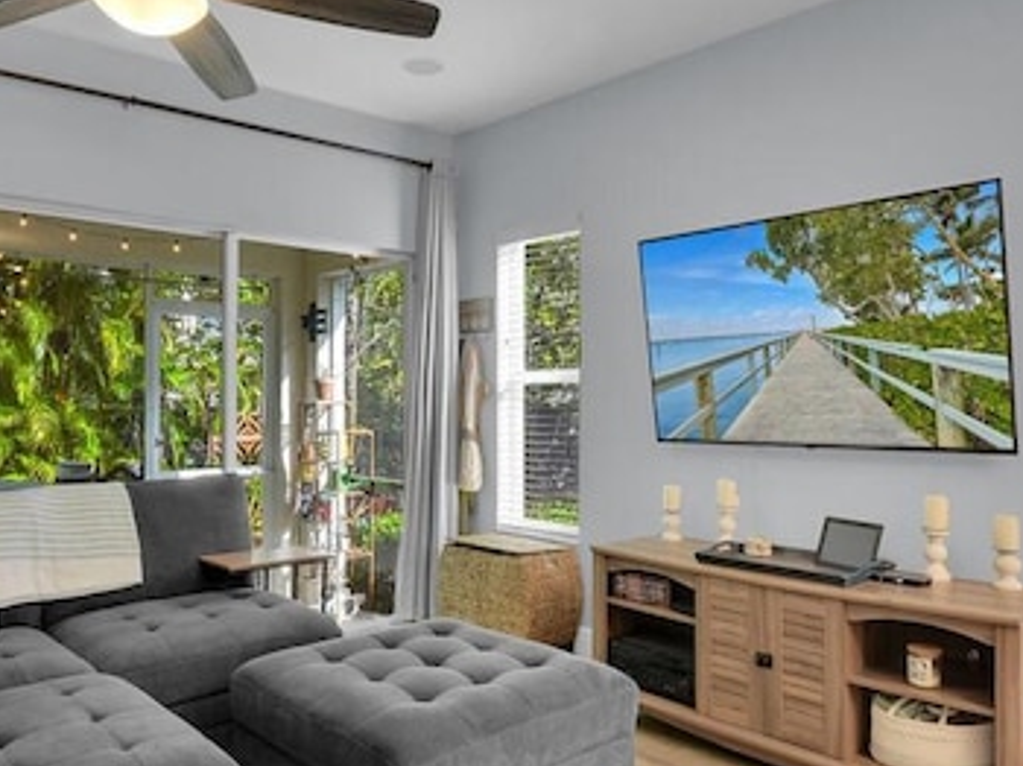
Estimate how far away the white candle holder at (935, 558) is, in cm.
278.9
